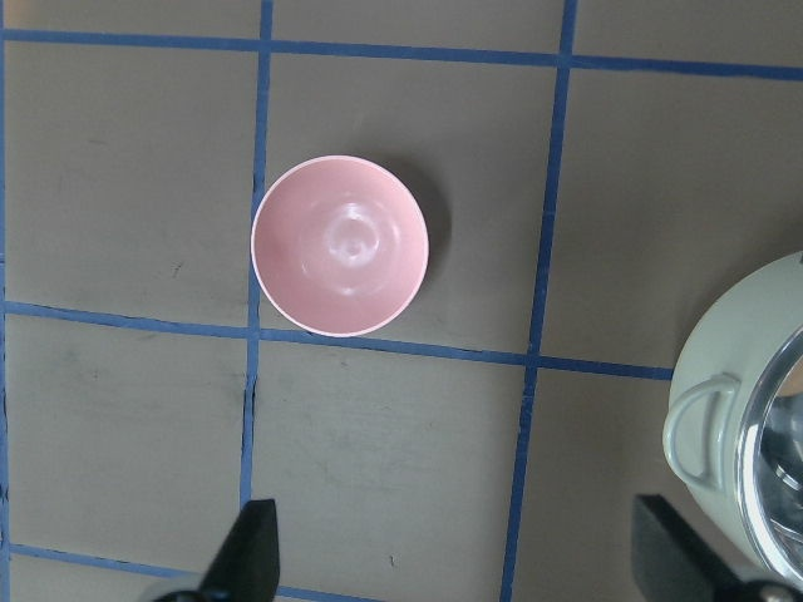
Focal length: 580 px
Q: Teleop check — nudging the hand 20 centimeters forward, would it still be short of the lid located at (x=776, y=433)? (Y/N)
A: Y.
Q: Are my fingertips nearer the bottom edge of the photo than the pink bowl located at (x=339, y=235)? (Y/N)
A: Y.
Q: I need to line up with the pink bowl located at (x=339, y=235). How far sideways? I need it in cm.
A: left by 6.6
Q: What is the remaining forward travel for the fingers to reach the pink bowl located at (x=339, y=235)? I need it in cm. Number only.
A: 32.5
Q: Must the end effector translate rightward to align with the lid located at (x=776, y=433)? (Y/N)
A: Y.
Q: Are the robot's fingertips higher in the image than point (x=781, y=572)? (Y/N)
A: Y.
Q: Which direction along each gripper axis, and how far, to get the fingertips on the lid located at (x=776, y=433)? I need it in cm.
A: right by 26.2, then down by 6.7, then forward by 26.1
